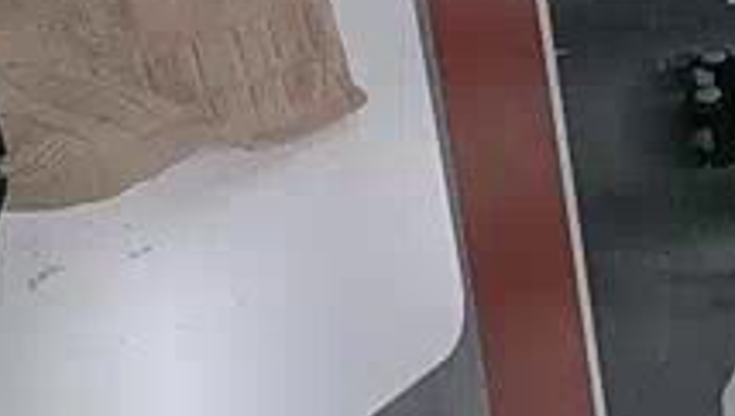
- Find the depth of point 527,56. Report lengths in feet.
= 9.1
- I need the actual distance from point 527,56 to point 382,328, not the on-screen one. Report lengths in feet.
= 8.1
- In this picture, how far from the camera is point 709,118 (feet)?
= 15.4
